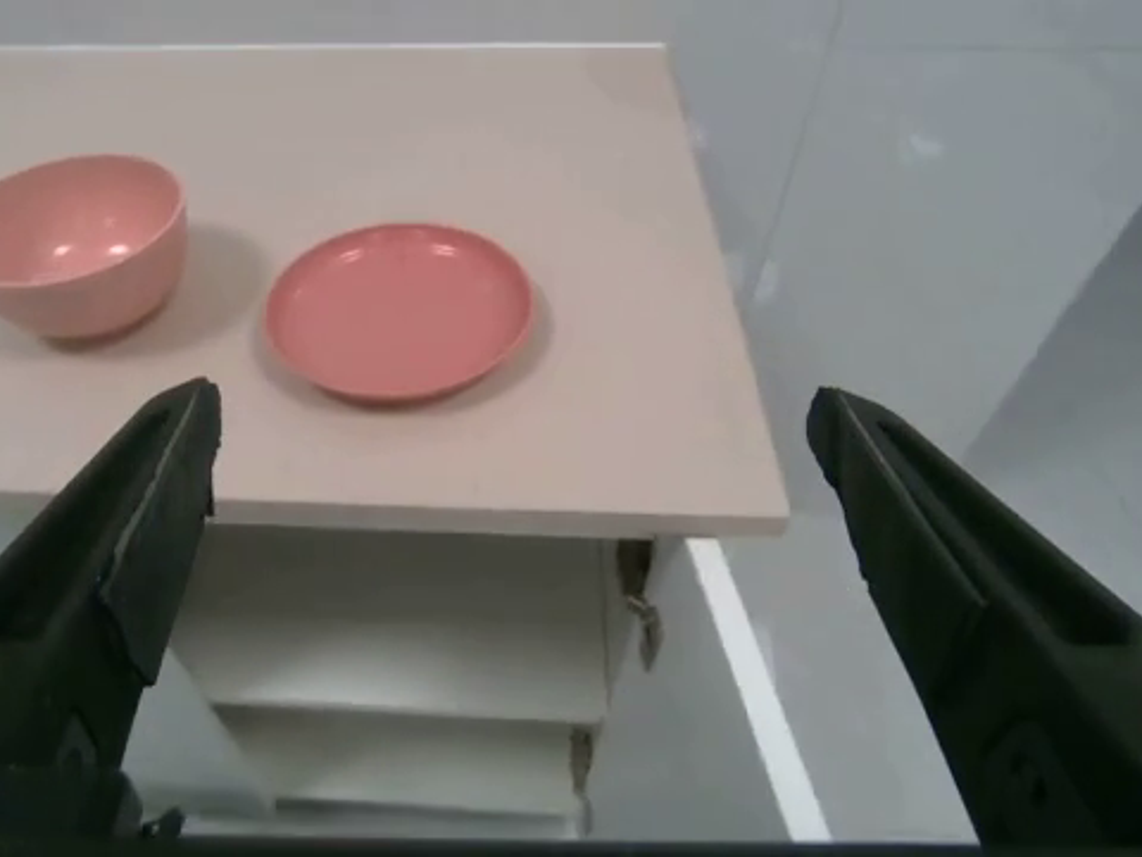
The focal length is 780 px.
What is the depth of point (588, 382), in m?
0.481
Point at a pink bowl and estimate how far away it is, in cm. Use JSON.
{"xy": [67, 244], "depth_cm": 54.7}
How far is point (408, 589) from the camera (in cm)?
79.8
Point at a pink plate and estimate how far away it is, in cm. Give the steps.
Position in the image: (398, 310)
Opposite edges: (265, 314), (534, 314)
Apparent size = 534 - 265 = 269 px
Actual size ≈ 17.2 cm
Distance = focal length * actual size / apparent size = 780 * 17.2 / 269 = 49.9 cm
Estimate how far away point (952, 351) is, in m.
1.120
